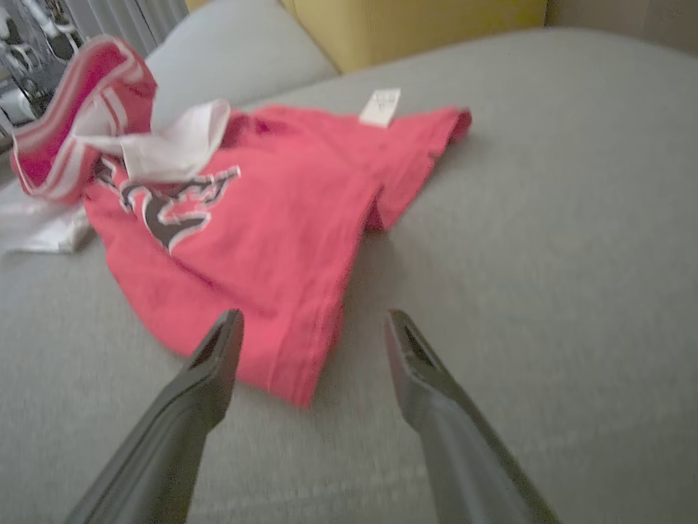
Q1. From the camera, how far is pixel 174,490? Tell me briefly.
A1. In this image, the depth of pixel 174,490 is roughly 6.1 cm.

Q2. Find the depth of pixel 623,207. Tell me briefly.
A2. Pixel 623,207 is at a depth of 21.2 cm.

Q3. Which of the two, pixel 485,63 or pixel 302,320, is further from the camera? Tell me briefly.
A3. Between pixel 485,63 and pixel 302,320, the greater distance from the camera belongs to pixel 485,63.

